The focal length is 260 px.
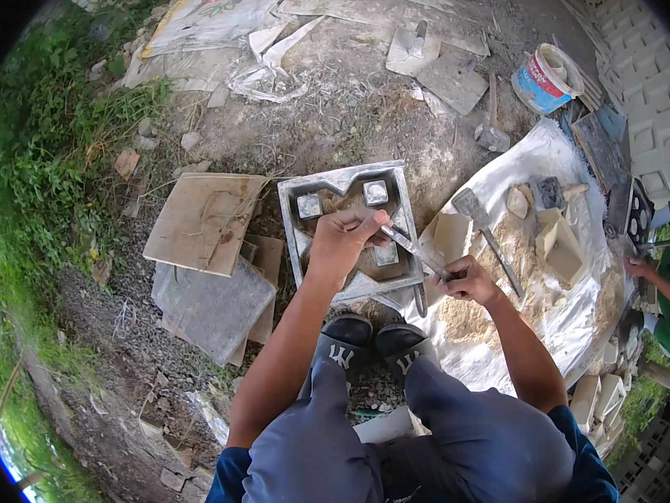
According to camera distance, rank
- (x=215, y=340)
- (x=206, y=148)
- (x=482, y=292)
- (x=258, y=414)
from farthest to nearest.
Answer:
(x=206, y=148) → (x=215, y=340) → (x=482, y=292) → (x=258, y=414)

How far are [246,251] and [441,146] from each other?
0.528 metres

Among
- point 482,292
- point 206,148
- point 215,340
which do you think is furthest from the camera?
point 206,148

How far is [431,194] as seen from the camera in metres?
0.576

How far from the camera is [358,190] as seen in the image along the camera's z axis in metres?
0.505

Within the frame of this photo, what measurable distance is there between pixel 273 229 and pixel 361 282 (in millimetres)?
263

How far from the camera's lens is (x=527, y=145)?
0.518 m

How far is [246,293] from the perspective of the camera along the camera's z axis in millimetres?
524

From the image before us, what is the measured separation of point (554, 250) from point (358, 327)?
58.3cm

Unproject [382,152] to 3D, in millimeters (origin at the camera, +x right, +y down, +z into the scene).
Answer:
(111, -238, 579)

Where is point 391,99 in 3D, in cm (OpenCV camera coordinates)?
(13.8, -38.4, 55.8)

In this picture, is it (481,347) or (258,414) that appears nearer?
(258,414)

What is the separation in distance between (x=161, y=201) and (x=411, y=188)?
67.2cm

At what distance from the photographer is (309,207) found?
0.451m

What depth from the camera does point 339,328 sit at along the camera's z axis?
1.843ft

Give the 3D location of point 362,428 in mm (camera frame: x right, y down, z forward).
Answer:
(65, 449, 542)

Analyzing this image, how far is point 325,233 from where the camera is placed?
1.112ft

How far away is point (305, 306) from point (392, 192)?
0.309 meters

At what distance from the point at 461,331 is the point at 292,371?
1.462ft

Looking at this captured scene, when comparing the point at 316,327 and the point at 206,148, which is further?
the point at 206,148

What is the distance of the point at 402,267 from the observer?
1.649 feet

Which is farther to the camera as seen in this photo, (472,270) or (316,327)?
(472,270)

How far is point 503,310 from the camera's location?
1.247 ft
